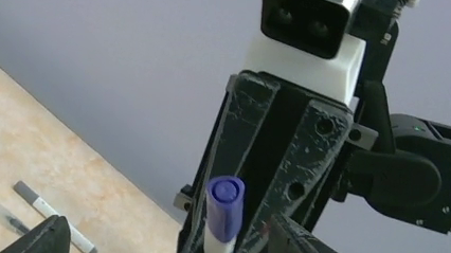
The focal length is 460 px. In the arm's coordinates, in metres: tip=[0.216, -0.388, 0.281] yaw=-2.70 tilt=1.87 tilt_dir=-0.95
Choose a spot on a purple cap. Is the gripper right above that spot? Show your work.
Purple cap: pixel (224, 188)
Spot straight below the gripper: below the image
Gap right in the image ≈ 0.010 m
Gap up in the image ≈ 0.007 m
Image right, in the arm's axes = (cos(yaw), sin(yaw)) = (cos(-2.70), sin(-2.70)) = (-0.904, -0.427)
Image up, in the arm's axes = (-sin(yaw), cos(yaw)) = (0.427, -0.904)
Move = gap right × image right + gap up × image up = 0.010 × (-0.904, -0.427) + 0.007 × (0.427, -0.904) = (-0.006, -0.011) m
Goal = tip + move = (0.216, -0.388) + (-0.006, -0.011) = (0.210, -0.399) m
Length of the move = √((-0.006)² + (-0.011)²) = 0.013 m
Lined up (within 0.02 m)? 0.013 < 0.02, so yes
